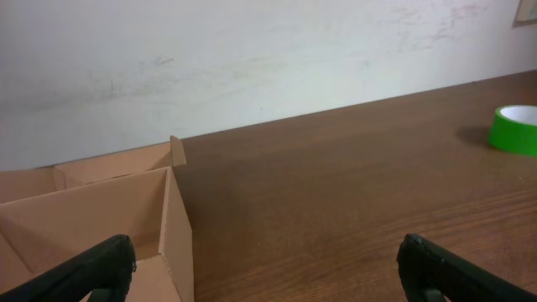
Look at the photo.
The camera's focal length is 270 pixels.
Sideways, where's the box seen at x=56, y=222 compared to the fingertips?
A: left by 24.2 centimetres B: right by 24.2 centimetres
A
Along the tool's pointing axis, how far past the tip is the box seen at x=56, y=222?
A: 16.8 centimetres B: 24.7 centimetres
A
